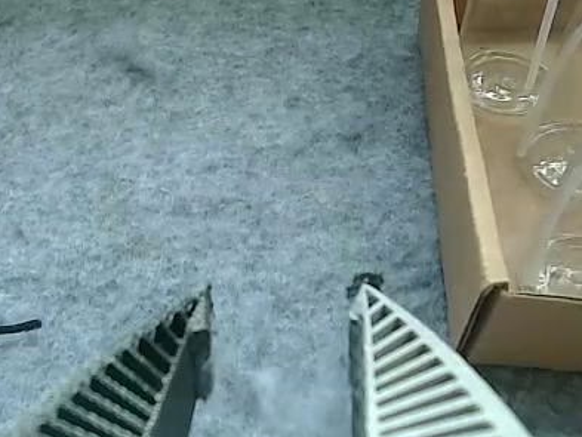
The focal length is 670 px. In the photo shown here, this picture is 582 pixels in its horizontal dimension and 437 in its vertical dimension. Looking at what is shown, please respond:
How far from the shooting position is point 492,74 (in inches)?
10.37

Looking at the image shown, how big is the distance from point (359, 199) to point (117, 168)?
86 millimetres

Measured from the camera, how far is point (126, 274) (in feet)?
0.68

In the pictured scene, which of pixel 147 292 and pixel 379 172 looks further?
pixel 379 172

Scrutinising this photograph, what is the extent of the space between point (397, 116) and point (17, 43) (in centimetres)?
16.2

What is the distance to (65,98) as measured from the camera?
257 mm

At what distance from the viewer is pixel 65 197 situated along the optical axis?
22.7 cm

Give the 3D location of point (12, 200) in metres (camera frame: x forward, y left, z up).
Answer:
(0.226, 0.097, 0.006)

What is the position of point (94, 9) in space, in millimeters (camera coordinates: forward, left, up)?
(291, 88, 93)

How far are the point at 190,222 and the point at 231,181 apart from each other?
22 mm

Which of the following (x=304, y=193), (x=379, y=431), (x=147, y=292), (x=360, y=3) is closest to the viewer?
(x=379, y=431)

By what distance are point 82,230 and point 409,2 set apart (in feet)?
0.56

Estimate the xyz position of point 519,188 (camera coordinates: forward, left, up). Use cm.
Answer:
(23.1, -7.5, 1.0)

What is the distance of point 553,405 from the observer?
186 mm

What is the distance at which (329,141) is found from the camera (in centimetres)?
24.3

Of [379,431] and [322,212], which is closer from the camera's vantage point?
[379,431]

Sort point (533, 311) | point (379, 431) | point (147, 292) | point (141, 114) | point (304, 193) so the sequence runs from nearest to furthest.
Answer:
point (379, 431)
point (533, 311)
point (147, 292)
point (304, 193)
point (141, 114)

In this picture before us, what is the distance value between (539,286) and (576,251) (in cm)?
1.8

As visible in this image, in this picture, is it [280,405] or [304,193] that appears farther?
[304,193]

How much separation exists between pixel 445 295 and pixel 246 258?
61 millimetres

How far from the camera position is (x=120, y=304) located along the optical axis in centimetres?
20.2

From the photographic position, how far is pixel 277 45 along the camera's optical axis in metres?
0.28

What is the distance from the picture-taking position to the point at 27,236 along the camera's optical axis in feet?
0.71
